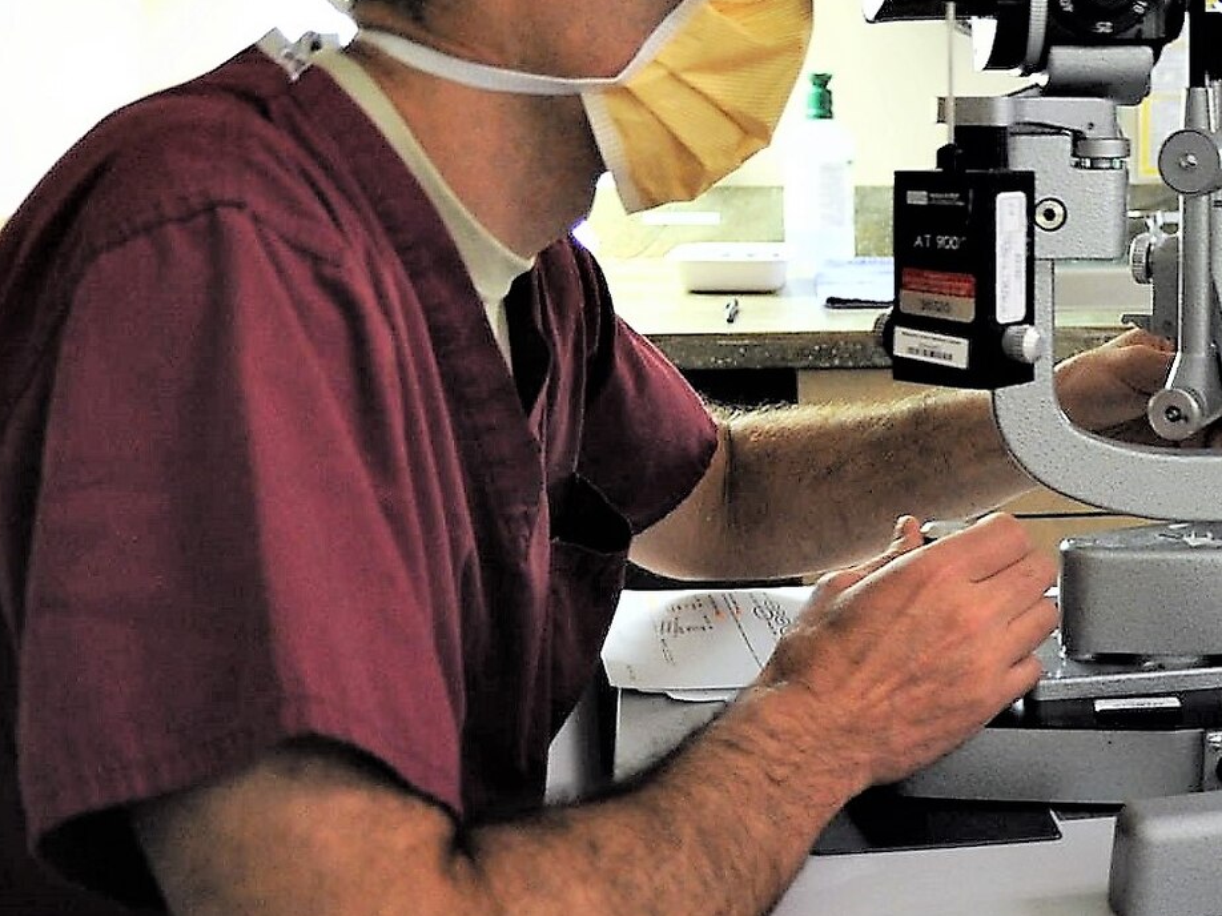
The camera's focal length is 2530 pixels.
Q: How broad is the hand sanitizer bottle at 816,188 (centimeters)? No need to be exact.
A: ~6 centimeters
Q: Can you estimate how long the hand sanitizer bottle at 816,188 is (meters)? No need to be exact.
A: ~0.22 meters
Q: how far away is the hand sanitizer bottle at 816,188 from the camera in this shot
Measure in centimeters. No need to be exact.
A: ~263 centimeters
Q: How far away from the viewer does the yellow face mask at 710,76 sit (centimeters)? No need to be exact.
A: ~126 centimeters
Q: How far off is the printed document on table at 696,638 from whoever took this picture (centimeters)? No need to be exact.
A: ~144 centimeters
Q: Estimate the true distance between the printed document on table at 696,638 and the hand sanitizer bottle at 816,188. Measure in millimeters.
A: ~1239 millimeters
